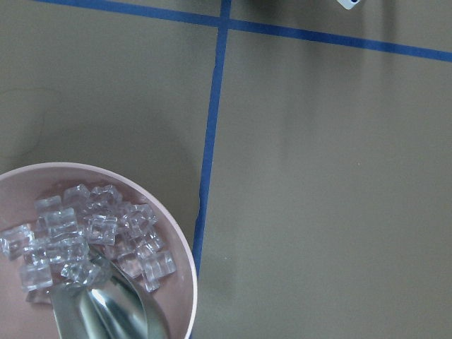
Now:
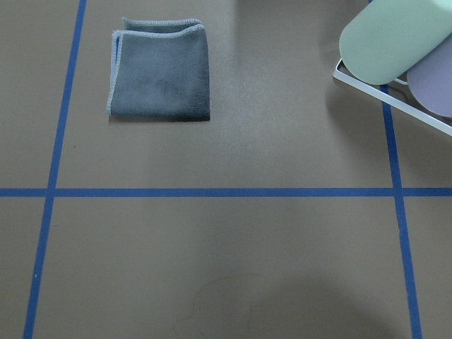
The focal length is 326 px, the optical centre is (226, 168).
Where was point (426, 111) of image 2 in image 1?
out of view
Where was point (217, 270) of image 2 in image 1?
[10, 80]
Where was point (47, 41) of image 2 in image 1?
out of view
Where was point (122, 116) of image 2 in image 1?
out of view
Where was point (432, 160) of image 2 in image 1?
out of view
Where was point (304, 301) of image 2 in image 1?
[99, 122]
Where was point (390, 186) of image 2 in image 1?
[216, 14]
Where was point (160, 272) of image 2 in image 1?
out of view
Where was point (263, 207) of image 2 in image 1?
[69, 18]
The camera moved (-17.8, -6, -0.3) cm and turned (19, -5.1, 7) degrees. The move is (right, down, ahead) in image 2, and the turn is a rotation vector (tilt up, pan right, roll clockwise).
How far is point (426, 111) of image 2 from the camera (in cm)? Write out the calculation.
In image 1: out of view, so can't triangulate
Depth by eye ≈ 38.2 cm
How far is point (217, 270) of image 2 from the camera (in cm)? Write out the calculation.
In image 1: (10, 80)
Lens distortion: small
Without the rotation = (10, 80) rotated by (-19, 5.1, -7) degrees = (51, 215)
Shift in x = 51 - 217 = -166 px
Pixels from centre = 51 - 226 = -175 px
Depth = (focal length × move right - pixels from centre × move ahead) / shift = (326 × (-17.8) - (-175) × (-0.3)) / (-166) = (-5802.8 - 52.5) / (-166) = -5855.3 / (-166) = 35.3 cm
